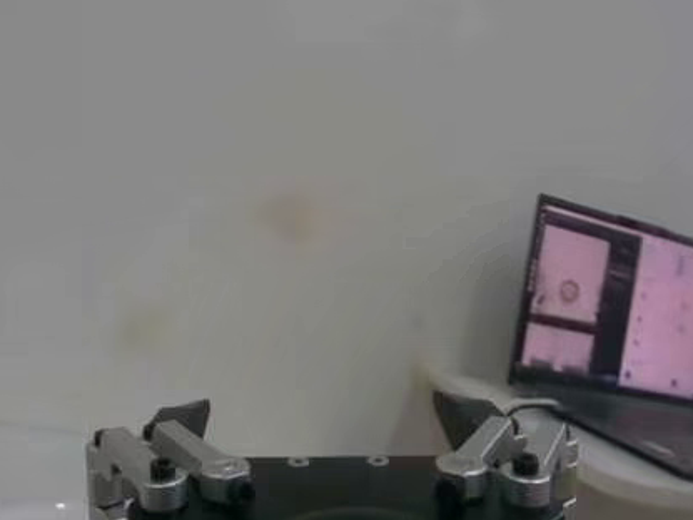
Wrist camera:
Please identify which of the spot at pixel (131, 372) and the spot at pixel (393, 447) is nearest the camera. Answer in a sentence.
Of the spot at pixel (131, 372) and the spot at pixel (393, 447), the shallower in depth is the spot at pixel (131, 372).

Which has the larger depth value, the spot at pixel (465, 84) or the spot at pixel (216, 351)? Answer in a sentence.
Measured from the camera, the farther of the spot at pixel (465, 84) and the spot at pixel (216, 351) is the spot at pixel (465, 84).

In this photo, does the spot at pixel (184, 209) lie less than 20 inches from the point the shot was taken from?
no

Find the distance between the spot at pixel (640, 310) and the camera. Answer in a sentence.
The spot at pixel (640, 310) sits 33.6 inches from the camera.

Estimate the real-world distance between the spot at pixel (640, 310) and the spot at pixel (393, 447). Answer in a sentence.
The real-world distance between the spot at pixel (640, 310) and the spot at pixel (393, 447) is approximately 16.6 inches.

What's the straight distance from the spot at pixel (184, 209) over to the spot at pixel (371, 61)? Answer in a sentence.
distance from the spot at pixel (184, 209) to the spot at pixel (371, 61) is roughly 13.2 inches

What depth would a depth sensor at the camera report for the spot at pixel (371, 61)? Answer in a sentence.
The camera sees the spot at pixel (371, 61) at a depth of 31.0 inches.

